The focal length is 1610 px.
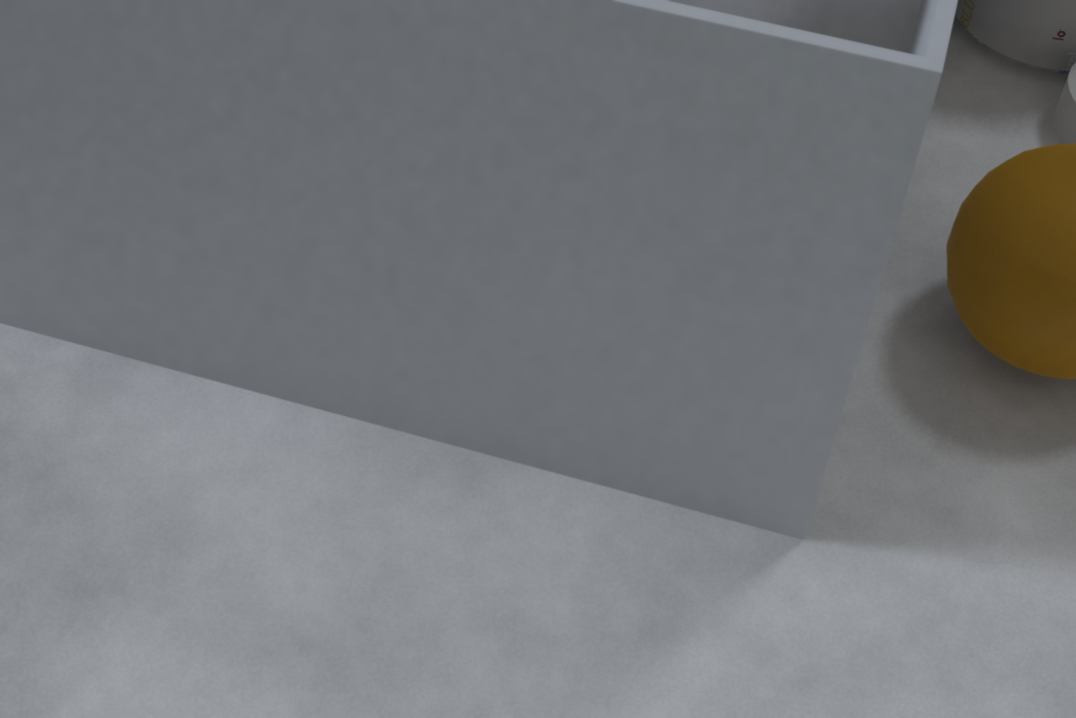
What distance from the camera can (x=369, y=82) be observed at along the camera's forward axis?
38.5cm

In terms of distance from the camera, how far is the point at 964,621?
44.7cm

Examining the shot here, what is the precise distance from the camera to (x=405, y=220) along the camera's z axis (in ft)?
1.364

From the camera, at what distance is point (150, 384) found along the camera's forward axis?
19.31 inches

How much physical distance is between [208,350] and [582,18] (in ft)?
0.602

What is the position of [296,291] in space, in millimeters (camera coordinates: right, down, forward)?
(-67, -19, 449)

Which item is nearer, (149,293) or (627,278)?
(627,278)

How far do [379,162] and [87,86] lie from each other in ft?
0.262

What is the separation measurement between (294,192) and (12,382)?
0.128 m

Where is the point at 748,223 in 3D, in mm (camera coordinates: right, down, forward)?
(50, -32, 381)

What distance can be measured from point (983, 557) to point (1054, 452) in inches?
1.91

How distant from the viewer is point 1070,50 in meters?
0.594

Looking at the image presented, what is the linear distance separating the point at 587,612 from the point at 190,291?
0.146m

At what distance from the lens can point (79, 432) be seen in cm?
47.7

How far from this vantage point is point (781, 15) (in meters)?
0.621

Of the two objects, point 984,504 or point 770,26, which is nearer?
point 770,26

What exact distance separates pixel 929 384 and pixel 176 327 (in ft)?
0.760

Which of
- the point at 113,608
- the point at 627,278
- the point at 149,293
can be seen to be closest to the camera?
the point at 627,278

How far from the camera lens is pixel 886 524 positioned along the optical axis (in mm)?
468

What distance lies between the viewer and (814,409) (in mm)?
422

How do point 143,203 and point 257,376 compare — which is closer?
point 143,203

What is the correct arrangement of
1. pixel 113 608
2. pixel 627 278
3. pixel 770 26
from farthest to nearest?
pixel 113 608
pixel 627 278
pixel 770 26

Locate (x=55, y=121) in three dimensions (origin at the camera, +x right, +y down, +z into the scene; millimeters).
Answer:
(-128, -63, 428)
